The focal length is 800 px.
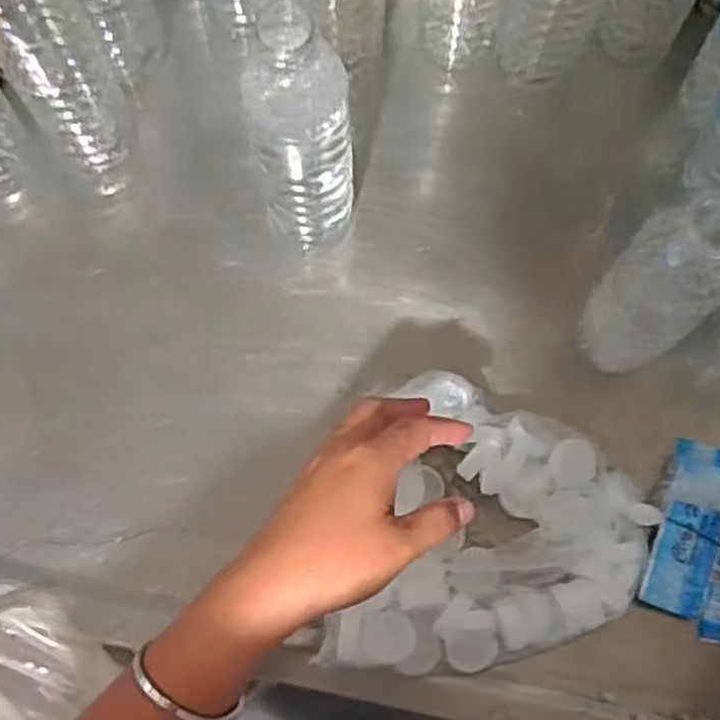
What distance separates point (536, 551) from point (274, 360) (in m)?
0.219

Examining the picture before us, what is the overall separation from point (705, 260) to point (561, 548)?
0.176 meters

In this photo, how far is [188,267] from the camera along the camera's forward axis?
61.6 centimetres

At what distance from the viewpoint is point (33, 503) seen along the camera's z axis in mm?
518

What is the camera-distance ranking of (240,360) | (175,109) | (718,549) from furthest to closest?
(175,109) → (240,360) → (718,549)

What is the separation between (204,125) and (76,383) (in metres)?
0.225

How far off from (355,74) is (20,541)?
1.288 feet

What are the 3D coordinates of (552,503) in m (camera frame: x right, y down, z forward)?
(0.120, 0.091, 0.490)

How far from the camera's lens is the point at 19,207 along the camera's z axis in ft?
2.003

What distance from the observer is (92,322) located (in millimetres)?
579

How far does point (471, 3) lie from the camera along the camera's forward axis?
0.612m

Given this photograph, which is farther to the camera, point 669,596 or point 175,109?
point 175,109

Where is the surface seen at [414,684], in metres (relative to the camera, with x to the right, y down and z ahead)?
(0.035, 0.206, 0.479)

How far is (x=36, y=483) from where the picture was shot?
1.723 feet

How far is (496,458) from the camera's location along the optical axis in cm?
49.6

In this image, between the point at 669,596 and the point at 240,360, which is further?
the point at 240,360

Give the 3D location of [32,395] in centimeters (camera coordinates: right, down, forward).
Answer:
(-21.9, 2.8, 55.0)

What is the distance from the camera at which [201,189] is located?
0.640 metres

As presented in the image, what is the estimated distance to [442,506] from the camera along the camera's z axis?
380 mm

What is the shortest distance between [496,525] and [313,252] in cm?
23.8

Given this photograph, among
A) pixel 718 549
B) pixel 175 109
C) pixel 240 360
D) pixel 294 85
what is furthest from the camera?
pixel 175 109

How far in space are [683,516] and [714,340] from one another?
12.4 cm

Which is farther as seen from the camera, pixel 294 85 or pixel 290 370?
pixel 290 370
